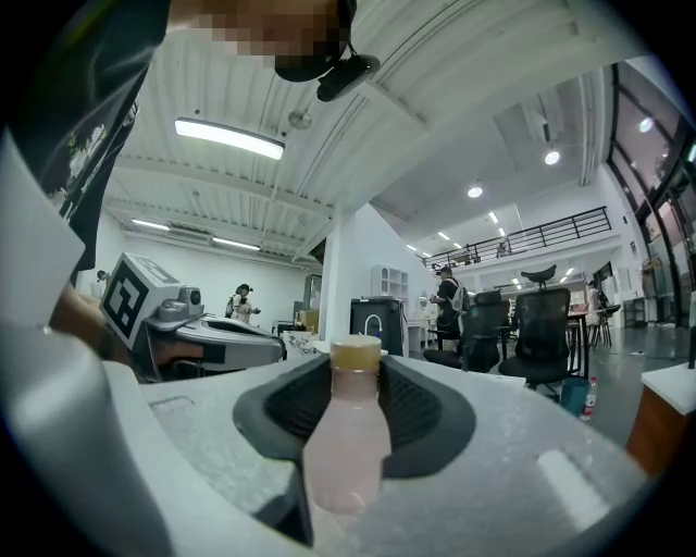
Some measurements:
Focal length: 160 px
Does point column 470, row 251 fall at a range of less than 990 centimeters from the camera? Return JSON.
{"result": true}

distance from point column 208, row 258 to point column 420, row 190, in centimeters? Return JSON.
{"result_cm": 764.0}

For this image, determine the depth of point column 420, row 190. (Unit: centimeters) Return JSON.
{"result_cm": 577.0}

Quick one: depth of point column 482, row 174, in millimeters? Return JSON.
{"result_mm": 4272}

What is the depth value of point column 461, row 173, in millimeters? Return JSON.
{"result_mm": 4518}

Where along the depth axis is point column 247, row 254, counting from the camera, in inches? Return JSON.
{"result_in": 175.2}

